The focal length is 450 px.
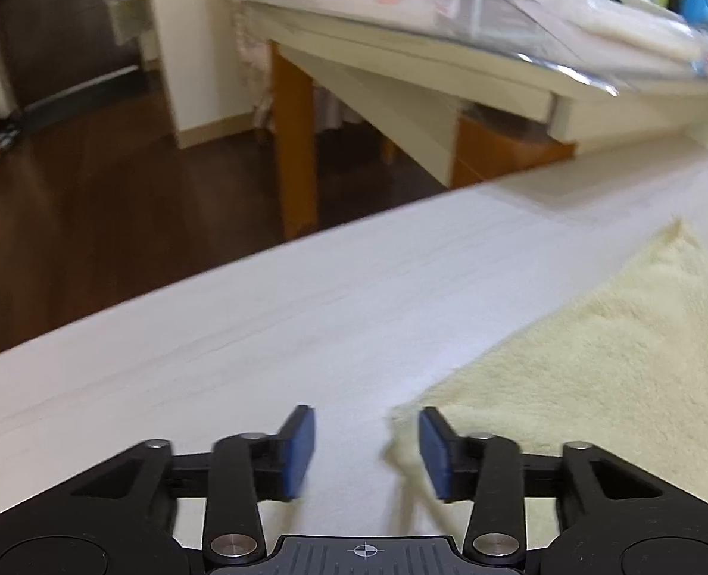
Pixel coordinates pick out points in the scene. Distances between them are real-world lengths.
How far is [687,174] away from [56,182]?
2.057 metres

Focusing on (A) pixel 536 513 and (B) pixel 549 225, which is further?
(B) pixel 549 225

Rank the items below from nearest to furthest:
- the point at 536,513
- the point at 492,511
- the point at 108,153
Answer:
the point at 492,511
the point at 536,513
the point at 108,153

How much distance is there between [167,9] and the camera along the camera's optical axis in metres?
1.247

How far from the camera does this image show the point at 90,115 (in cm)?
204.6

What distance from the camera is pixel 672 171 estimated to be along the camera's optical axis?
352 mm

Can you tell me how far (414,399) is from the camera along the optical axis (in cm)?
19.5

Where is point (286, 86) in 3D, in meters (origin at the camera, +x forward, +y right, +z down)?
(0.843, -0.139, -0.413)

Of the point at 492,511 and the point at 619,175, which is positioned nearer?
the point at 492,511

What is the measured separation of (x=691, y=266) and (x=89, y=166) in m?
2.021

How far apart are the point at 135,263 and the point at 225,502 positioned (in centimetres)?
129.3

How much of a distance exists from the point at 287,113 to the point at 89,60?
7.691ft

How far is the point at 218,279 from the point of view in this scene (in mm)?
250

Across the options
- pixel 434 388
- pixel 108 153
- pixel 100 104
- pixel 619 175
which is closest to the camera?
pixel 434 388

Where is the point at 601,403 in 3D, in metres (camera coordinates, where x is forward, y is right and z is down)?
(0.187, 0.120, 0.055)

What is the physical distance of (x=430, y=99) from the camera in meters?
0.390

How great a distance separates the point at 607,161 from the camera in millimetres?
353

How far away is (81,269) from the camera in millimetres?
1193

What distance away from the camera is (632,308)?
0.754ft

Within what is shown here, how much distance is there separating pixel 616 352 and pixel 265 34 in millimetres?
493

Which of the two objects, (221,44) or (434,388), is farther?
(221,44)

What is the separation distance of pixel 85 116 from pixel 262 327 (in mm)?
2563

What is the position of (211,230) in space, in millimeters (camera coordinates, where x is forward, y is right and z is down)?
(1298, -431, -175)
